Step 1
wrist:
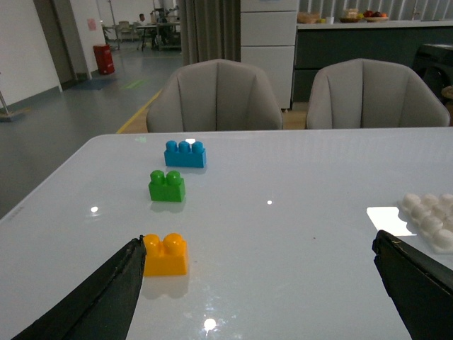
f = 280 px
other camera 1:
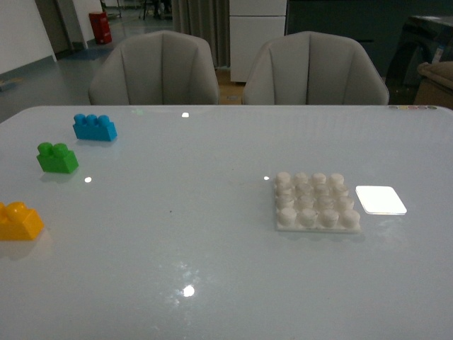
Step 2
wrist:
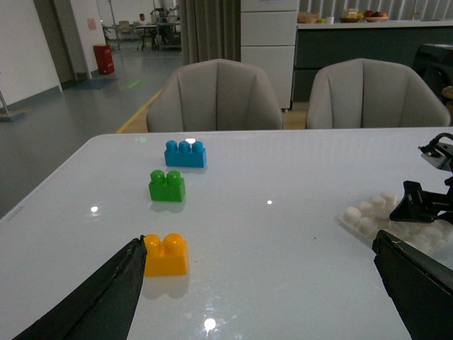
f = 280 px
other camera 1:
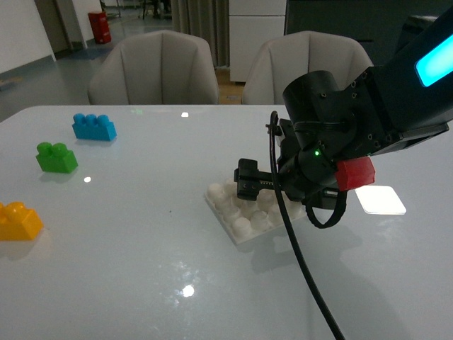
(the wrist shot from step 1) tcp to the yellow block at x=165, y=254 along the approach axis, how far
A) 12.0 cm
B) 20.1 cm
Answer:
B) 20.1 cm
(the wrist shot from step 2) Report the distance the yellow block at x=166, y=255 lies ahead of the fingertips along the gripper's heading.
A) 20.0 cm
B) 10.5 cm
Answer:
A) 20.0 cm
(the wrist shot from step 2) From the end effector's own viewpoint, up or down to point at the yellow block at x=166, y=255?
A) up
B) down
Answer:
B) down
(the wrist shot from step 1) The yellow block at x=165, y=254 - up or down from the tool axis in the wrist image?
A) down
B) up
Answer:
A) down
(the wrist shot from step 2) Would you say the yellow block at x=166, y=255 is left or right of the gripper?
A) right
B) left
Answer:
B) left
